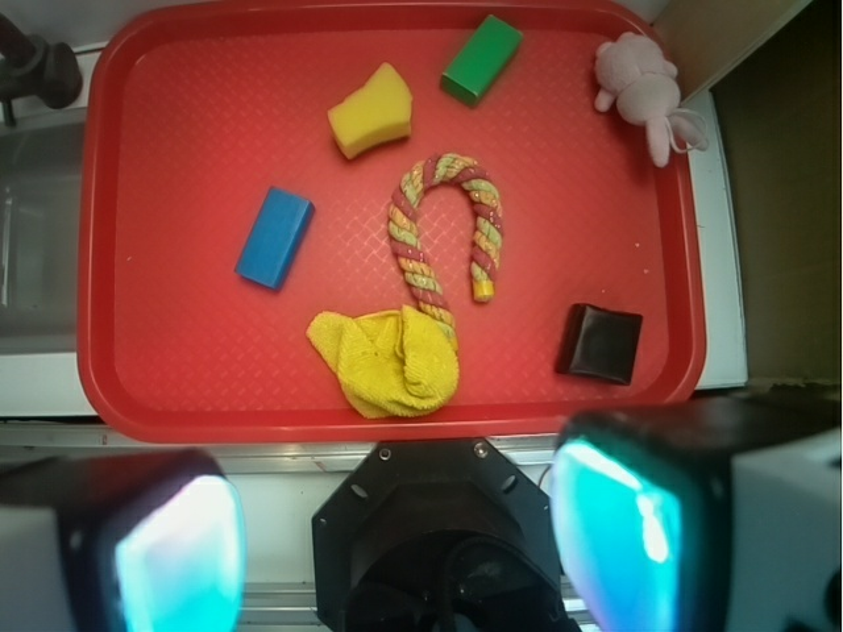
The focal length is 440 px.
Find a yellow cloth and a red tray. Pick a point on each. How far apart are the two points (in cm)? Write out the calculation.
Yellow cloth: at (387, 358), depth: about 26.3 cm
Red tray: at (158, 382), depth: about 27.5 cm
Offset in the image plane: about 15.0 cm
Depth offset = 27.5 - 26.3 = 1.2 cm
Distance = sqrt(offset in the image plane^2 + depth offset^2) = sqrt(15.0^2 + 1.2^2) = 15.0 cm
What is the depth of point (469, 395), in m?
0.279
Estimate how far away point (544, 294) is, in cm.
28.6
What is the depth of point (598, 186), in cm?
29.3
